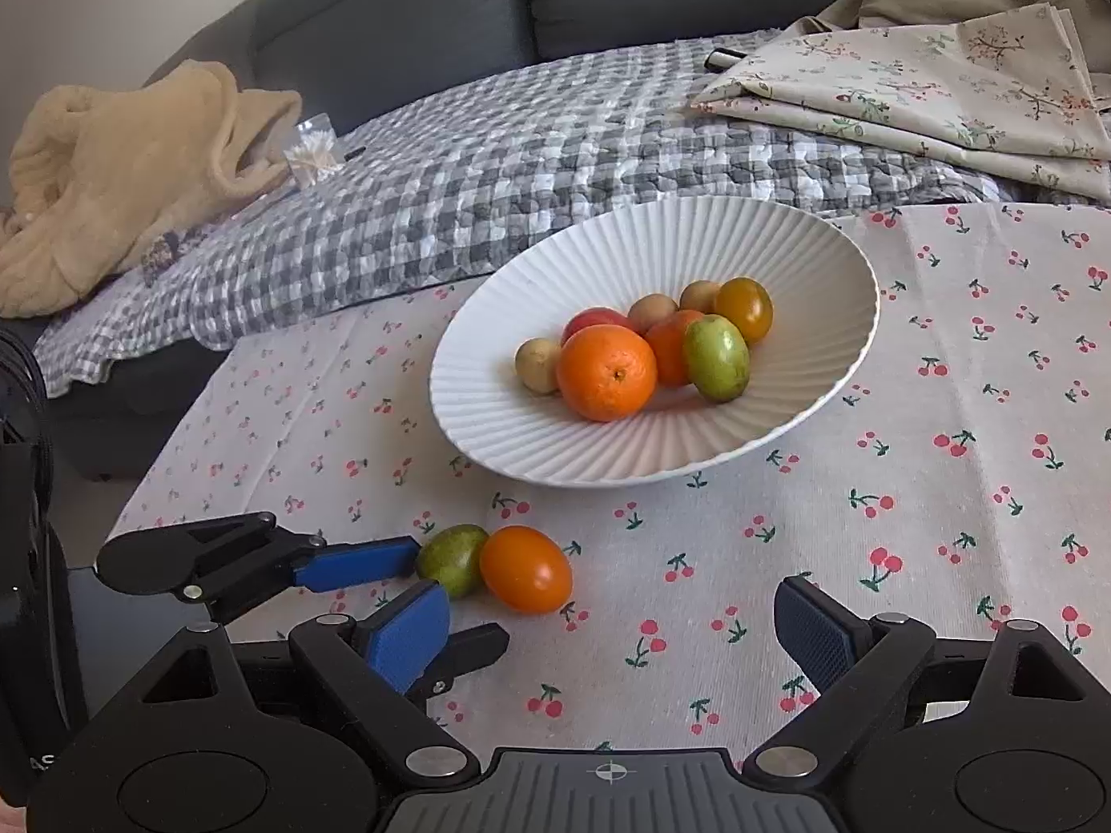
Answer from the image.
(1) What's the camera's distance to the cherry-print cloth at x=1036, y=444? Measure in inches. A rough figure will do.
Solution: Close to 8 in.
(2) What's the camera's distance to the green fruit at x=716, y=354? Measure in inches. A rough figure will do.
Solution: Close to 9 in.
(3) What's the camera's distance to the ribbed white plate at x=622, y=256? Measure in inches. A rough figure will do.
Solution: Close to 13 in.
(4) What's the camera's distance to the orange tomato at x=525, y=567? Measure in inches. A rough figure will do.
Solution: Close to 8 in.
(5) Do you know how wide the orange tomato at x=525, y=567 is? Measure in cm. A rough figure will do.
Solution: My estimate is 4 cm.
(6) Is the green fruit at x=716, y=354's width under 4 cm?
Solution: Yep
